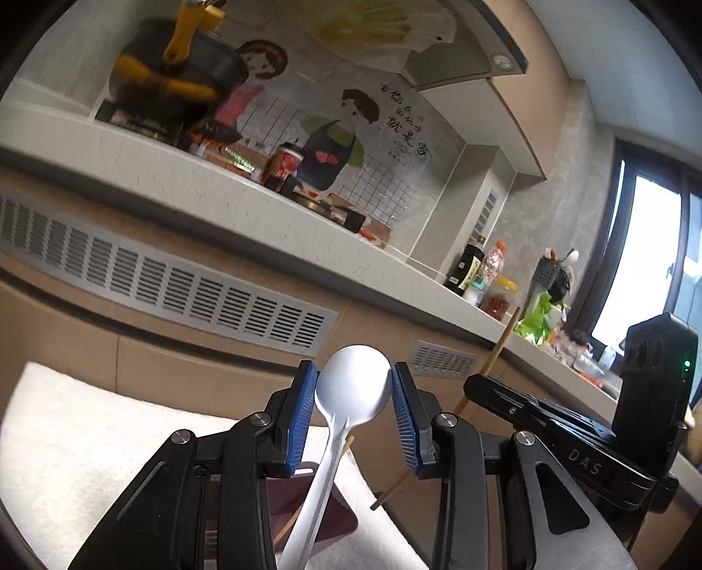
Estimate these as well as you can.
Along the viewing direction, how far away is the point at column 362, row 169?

900 mm.

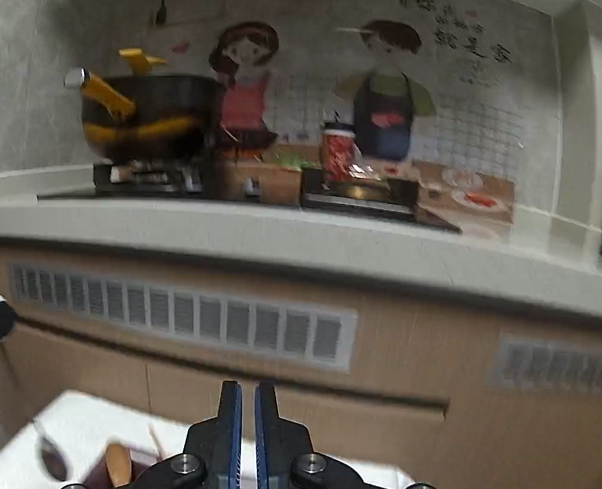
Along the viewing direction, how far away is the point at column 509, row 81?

827 mm.

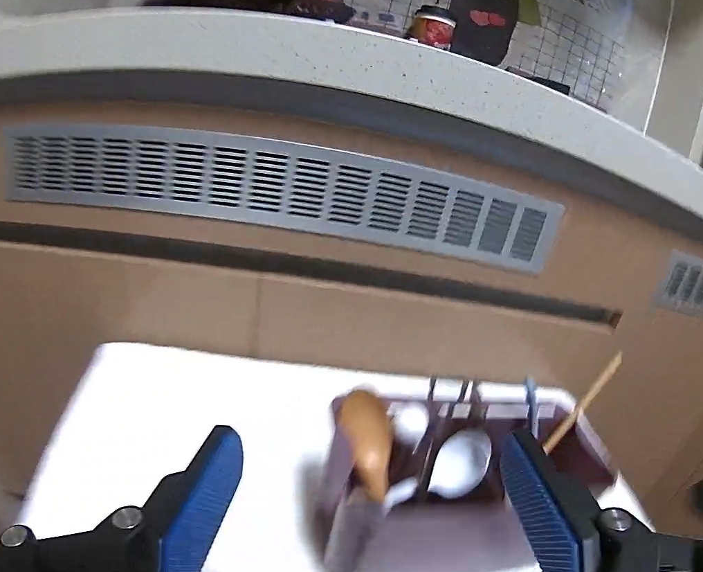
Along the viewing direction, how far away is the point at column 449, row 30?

736 mm.

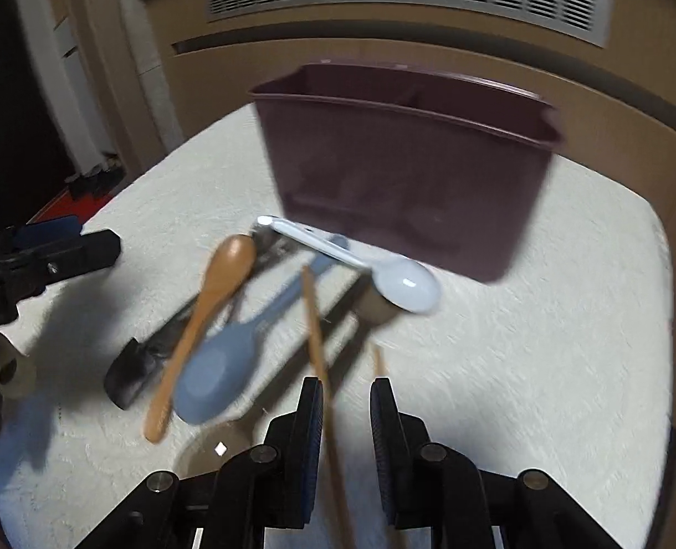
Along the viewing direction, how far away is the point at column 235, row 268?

207 mm.

